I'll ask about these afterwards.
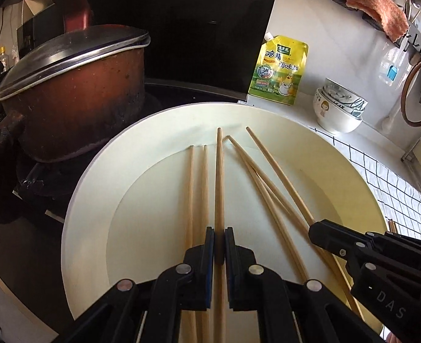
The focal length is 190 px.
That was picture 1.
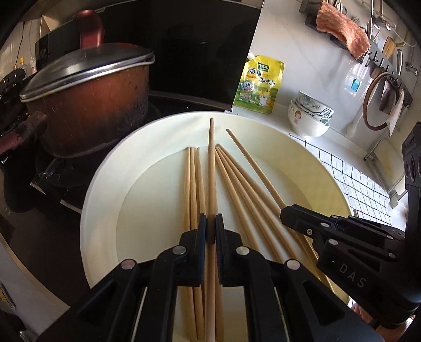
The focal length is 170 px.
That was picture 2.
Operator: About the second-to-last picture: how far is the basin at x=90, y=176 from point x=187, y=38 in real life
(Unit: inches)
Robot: Approximately 13.9 in.
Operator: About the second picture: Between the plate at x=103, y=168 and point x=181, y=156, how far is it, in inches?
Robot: Somewhere around 4.7 in.
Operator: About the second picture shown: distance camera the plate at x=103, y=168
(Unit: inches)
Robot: It's 4.8 in away.
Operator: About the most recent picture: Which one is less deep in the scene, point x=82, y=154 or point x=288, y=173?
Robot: Point x=82, y=154 is nearer.
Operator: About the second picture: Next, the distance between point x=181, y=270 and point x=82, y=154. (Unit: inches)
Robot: I get 6.4 in.
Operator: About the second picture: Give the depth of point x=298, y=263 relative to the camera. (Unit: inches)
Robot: 2.4 in, roughly.
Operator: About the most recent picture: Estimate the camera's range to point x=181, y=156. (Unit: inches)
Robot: Close to 8.9 in.
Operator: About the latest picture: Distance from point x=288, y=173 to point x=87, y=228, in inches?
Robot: 10.5 in or so.
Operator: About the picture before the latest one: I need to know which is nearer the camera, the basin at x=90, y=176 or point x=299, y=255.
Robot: The basin at x=90, y=176 is in front.
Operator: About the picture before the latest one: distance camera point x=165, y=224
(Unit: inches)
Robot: 6.4 in from the camera.
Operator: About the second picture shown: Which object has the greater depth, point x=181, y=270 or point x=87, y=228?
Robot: Point x=87, y=228 is more distant.
